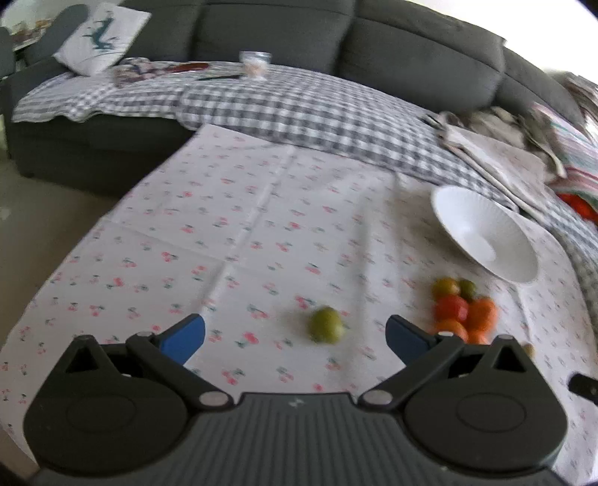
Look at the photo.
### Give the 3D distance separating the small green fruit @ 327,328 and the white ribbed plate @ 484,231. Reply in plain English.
About 348 mm, straight-line.

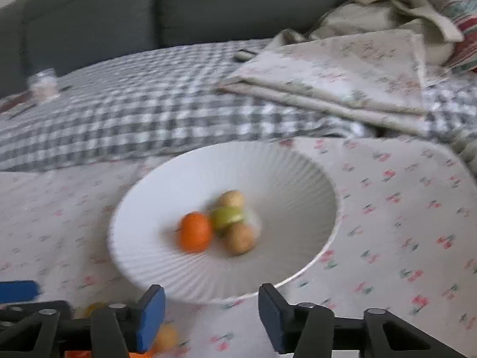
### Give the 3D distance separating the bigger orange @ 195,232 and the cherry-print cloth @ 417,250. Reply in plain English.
About 198 mm, straight-line.

